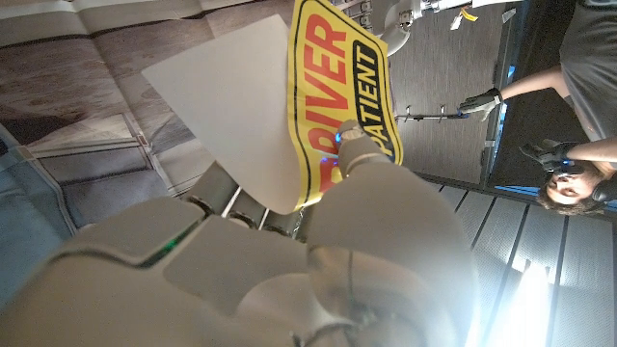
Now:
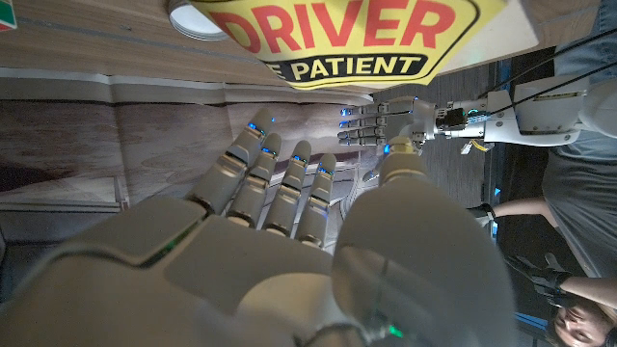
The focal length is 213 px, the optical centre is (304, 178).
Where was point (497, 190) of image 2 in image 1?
[512, 68]
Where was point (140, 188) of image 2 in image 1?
[149, 121]
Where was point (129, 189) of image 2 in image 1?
[140, 123]
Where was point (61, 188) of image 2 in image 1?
[80, 131]
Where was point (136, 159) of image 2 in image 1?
[135, 92]
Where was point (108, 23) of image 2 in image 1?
out of view
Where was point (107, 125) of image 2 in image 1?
[94, 61]
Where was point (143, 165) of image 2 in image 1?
[143, 97]
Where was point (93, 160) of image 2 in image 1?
[97, 100]
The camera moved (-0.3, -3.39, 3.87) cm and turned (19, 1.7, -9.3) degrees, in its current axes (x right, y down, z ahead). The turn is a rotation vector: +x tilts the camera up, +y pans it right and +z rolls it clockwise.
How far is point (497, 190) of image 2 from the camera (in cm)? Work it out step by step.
Match in image 1: (512, 68)
Lens distortion: small, but non-square pixels can throw off triangulation
Depth by eye: about 178.0 cm
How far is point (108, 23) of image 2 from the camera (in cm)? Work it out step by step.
Match in image 1: out of view, so can't triangulate
Depth by eye: about 28.5 cm
